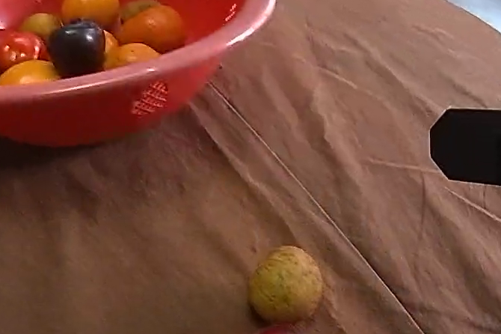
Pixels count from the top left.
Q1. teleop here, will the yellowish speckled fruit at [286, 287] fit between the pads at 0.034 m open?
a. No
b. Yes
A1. b

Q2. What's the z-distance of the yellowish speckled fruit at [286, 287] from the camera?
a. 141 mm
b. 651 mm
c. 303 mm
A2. a

